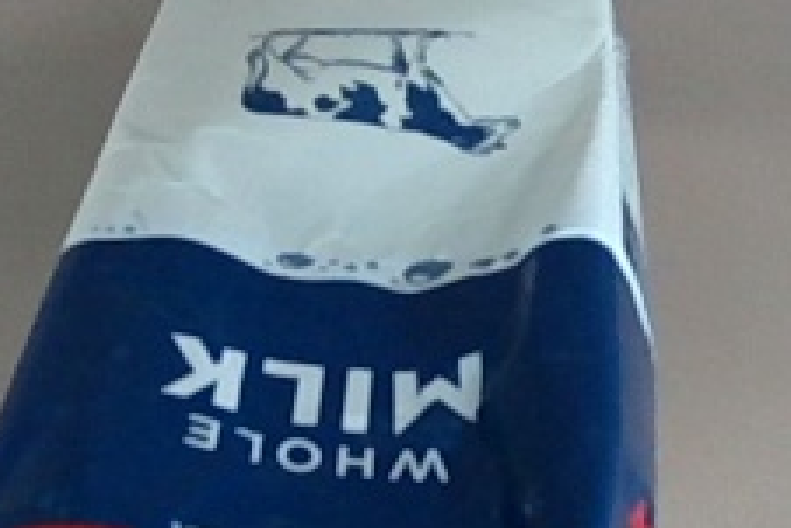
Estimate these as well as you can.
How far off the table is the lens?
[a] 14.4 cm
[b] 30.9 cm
b
